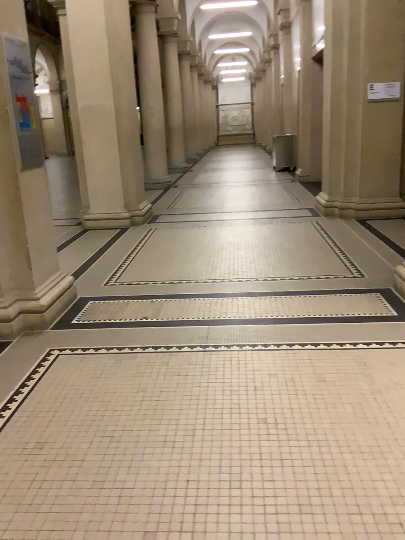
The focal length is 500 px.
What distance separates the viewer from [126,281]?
463 cm

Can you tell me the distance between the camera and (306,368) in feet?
9.59

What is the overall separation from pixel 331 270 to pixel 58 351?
261 cm

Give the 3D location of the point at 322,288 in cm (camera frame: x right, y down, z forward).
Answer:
(102, 16, 422)

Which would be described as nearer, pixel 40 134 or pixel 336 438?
pixel 336 438

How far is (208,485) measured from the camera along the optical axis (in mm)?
2023

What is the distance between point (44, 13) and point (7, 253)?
1.93m

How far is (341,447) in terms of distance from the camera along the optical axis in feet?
7.22

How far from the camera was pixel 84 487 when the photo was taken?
2050 mm

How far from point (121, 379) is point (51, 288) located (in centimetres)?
141

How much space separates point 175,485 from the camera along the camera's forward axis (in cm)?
204

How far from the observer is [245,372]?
292 centimetres

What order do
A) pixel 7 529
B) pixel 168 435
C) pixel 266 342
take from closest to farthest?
pixel 7 529 → pixel 168 435 → pixel 266 342

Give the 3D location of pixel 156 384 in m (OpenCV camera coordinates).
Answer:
(-0.26, 0.65, 2.84)

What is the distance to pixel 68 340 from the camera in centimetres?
348

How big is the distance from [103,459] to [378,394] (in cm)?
142

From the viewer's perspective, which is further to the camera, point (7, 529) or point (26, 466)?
point (26, 466)

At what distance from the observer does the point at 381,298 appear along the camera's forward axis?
392cm

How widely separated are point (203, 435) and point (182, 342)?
1068 millimetres

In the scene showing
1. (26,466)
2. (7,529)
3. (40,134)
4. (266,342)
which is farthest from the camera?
(40,134)

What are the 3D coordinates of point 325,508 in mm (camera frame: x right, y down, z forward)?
(456, 887, 1871)

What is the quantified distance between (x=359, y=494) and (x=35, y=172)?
10.2ft

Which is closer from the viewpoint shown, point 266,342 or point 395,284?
point 266,342
